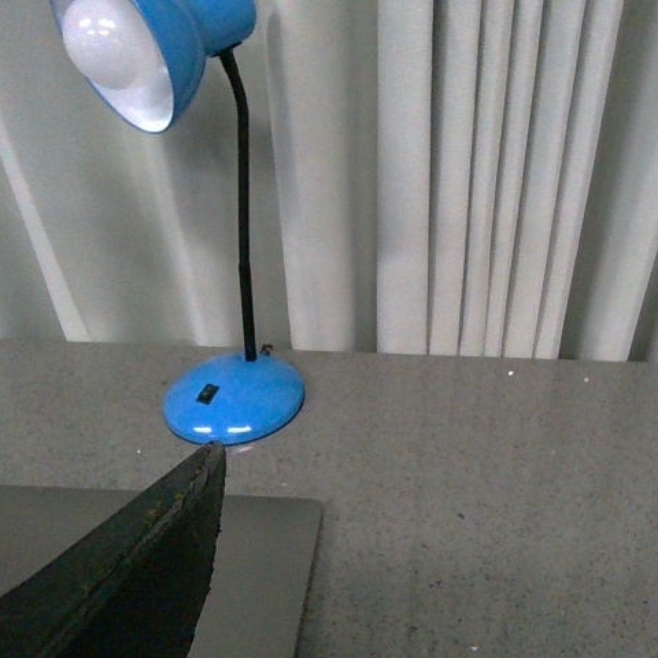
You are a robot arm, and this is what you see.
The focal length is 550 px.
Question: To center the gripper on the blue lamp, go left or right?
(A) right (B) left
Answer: (B) left

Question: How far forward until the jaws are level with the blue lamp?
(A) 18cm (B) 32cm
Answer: (B) 32cm

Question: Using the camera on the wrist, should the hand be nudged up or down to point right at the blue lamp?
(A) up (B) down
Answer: (A) up

